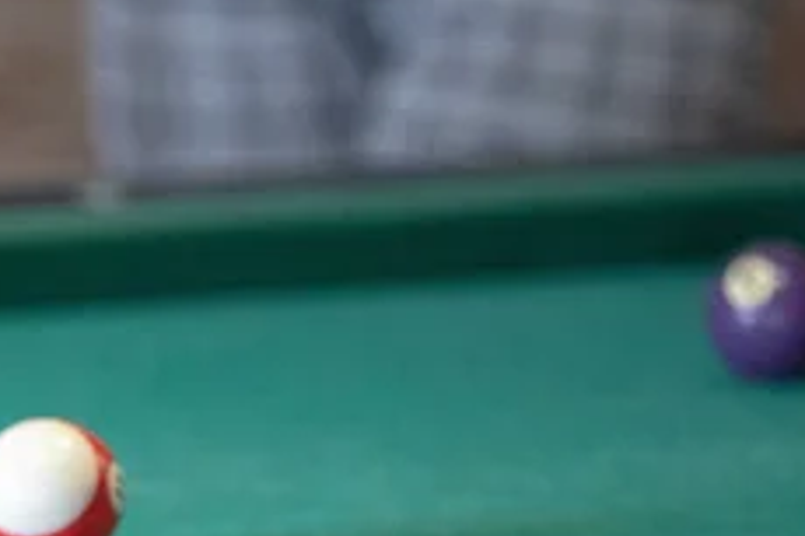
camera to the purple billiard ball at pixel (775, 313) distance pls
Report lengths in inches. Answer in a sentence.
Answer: Seen from the camera, the purple billiard ball at pixel (775, 313) lies at a depth of 80.9 in.
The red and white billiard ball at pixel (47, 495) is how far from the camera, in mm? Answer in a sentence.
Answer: The distance between the lens and the red and white billiard ball at pixel (47, 495) is 1668 mm.
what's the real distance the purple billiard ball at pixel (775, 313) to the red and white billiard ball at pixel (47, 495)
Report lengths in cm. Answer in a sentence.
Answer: Measured point to point, the purple billiard ball at pixel (775, 313) and the red and white billiard ball at pixel (47, 495) are 52.6 cm apart.
